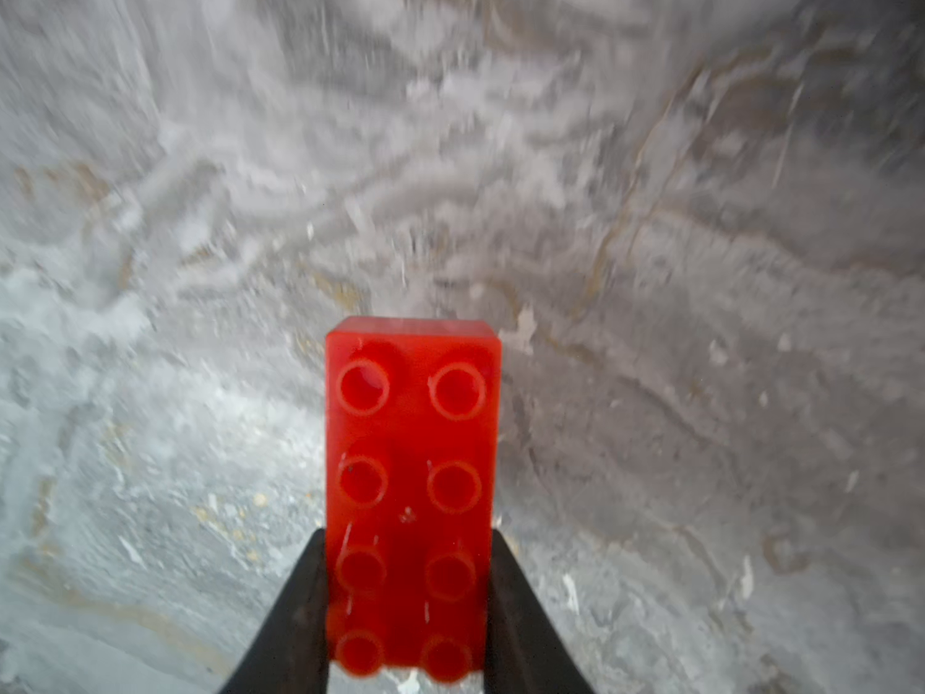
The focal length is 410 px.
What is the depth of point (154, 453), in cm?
15.1
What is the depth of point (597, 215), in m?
0.130
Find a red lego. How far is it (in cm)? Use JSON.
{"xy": [411, 373], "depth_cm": 7.3}
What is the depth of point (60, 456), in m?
0.155
